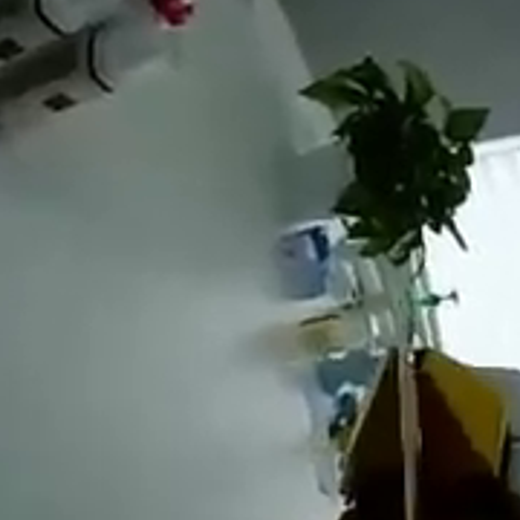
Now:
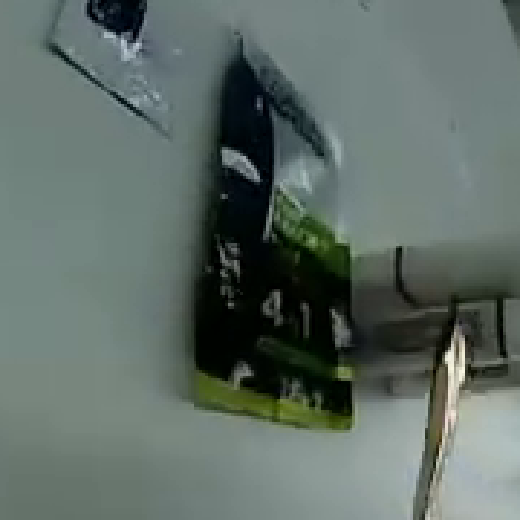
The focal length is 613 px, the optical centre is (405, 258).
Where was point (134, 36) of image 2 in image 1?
out of view
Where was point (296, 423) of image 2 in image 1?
out of view
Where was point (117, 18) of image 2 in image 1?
out of view
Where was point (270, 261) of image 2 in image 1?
out of view
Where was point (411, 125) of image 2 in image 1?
out of view
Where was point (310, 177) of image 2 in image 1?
out of view
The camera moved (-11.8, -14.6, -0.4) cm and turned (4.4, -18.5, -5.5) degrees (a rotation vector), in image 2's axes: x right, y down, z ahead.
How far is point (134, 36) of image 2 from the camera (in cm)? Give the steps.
In image 1: out of view, so can't triangulate
Estimated depth ~ 18.8 cm
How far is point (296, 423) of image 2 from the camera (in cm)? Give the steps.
In image 1: out of view, so can't triangulate
Estimated depth ~ 25.1 cm
